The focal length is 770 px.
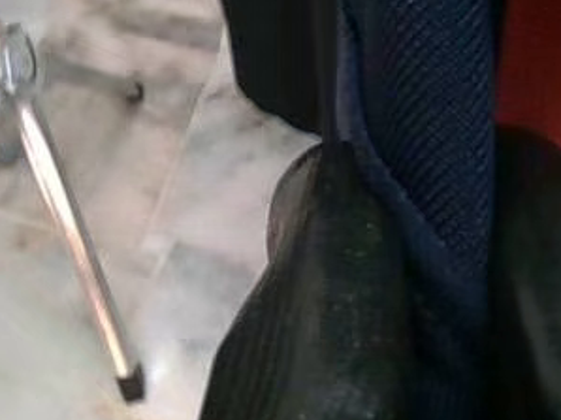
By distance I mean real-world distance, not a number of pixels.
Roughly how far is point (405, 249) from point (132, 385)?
0.813m

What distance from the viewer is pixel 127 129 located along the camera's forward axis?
3.479ft

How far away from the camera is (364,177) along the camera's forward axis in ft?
0.237

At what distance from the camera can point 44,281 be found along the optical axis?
3.117ft

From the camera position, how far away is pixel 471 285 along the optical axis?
66 mm

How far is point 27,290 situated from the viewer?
0.949 meters

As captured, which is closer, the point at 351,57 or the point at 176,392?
the point at 351,57

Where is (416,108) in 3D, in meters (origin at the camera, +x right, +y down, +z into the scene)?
(0.012, -0.009, 0.068)

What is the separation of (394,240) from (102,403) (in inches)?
32.90

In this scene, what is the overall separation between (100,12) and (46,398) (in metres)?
0.609

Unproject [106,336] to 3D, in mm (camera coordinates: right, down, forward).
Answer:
(-175, 126, 828)

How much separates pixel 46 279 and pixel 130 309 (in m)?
0.119

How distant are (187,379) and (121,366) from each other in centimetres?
6.9

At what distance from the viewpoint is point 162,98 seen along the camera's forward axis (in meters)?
1.078

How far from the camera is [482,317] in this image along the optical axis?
66 mm

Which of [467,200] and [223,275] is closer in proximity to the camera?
[467,200]

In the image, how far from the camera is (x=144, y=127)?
105.6cm

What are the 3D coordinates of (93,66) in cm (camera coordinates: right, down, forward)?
(-27.1, -21.2, 113.9)

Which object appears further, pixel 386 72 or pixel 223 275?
pixel 223 275

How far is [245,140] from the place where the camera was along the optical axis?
3.305ft
